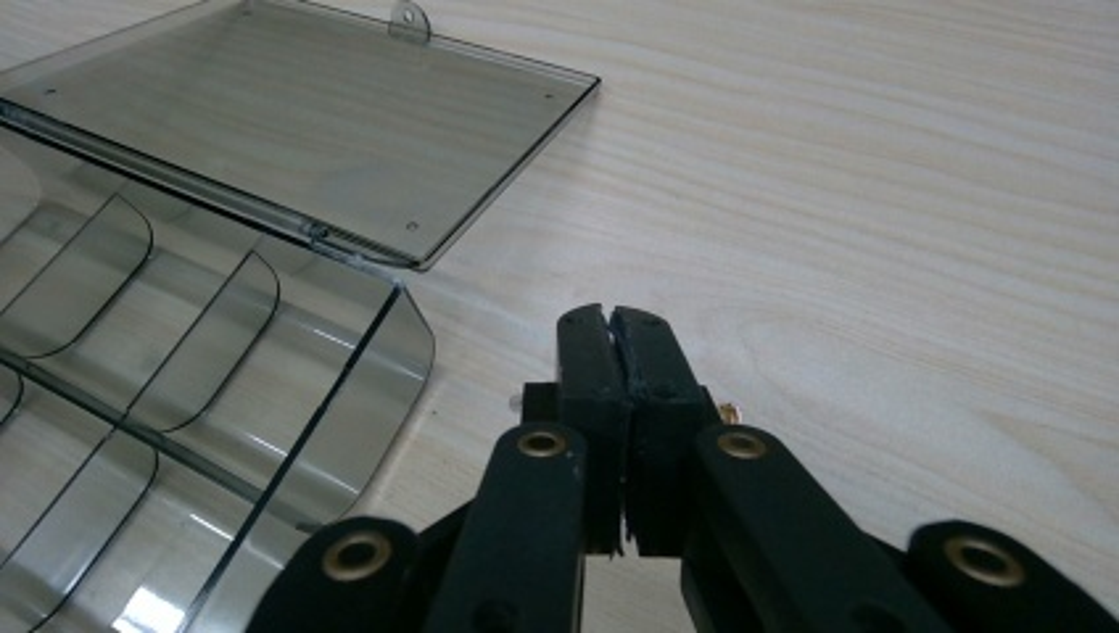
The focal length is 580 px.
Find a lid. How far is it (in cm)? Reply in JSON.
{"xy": [339, 130], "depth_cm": 22.7}
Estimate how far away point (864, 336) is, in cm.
17.1
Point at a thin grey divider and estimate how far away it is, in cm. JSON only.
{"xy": [175, 396], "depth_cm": 17.9}
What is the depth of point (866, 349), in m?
0.169
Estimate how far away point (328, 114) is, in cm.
23.1
